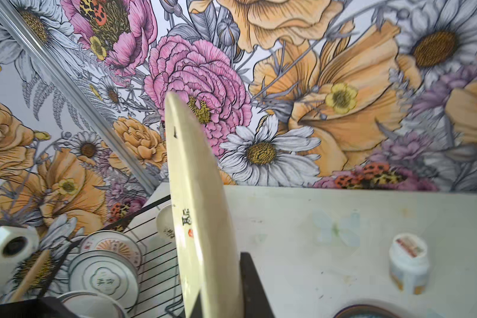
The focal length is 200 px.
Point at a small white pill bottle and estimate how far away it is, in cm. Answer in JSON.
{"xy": [409, 266], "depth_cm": 29.8}
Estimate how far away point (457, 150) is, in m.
0.39
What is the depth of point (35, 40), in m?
0.66
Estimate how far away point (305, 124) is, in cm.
48.2
